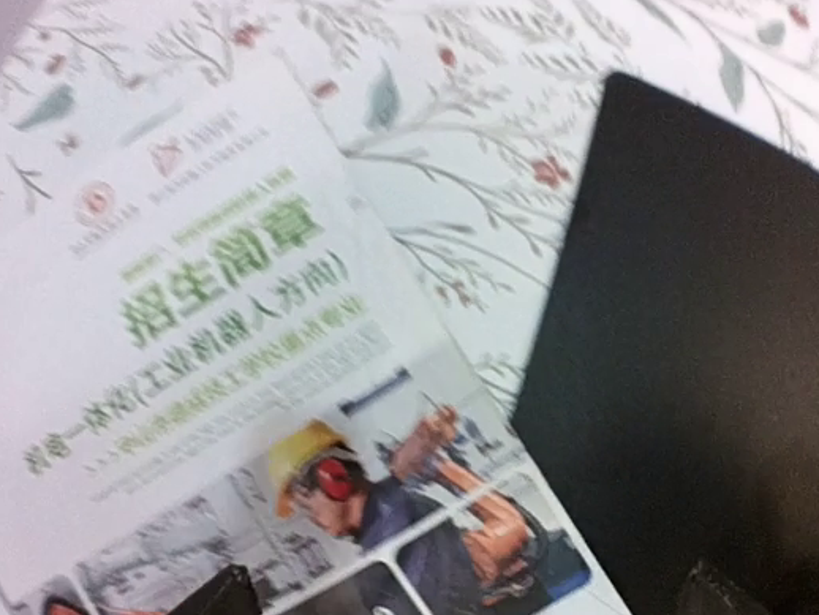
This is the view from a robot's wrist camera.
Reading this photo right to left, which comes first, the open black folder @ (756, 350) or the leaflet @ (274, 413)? the open black folder
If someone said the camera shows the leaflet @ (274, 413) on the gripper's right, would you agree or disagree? disagree
